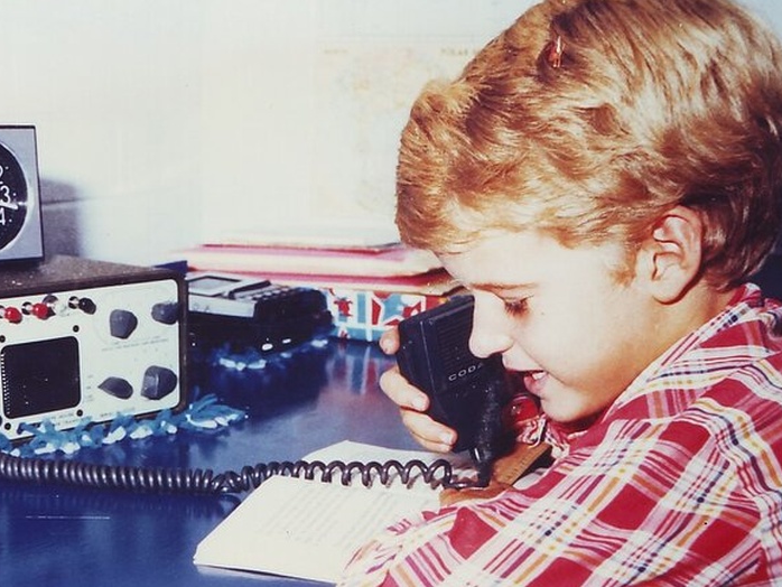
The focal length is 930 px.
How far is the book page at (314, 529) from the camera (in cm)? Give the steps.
Endpoints: (194, 563), (436, 494)
Actual size ≈ 22.7 cm
Size in pixels = sqrt((436 - 194)^2 + (563 - 494)^2) = 252 px
Depth = focal length * actual size / size in pixels = 930 * 22.7 / 252 = 83.8 cm
